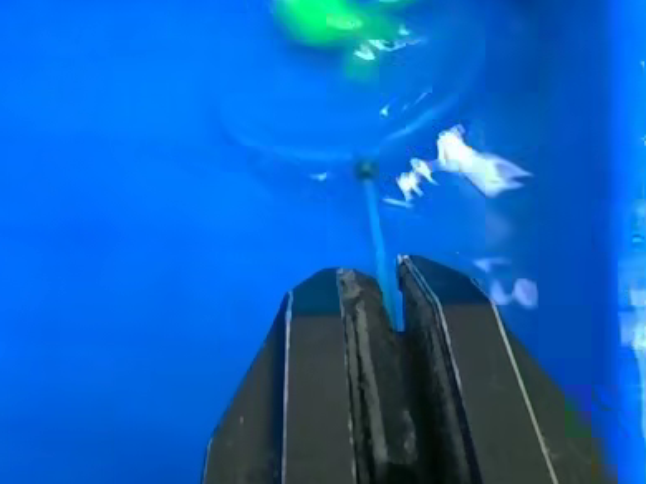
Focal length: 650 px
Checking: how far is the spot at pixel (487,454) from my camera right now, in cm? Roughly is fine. 6 centimeters.
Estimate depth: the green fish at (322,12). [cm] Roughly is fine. 18 centimeters.
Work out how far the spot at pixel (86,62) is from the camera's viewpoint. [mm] 192 millimeters.
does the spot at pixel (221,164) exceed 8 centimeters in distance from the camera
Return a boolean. True
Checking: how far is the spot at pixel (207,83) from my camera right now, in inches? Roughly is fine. 7 inches.
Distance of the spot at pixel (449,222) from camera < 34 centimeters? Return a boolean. True
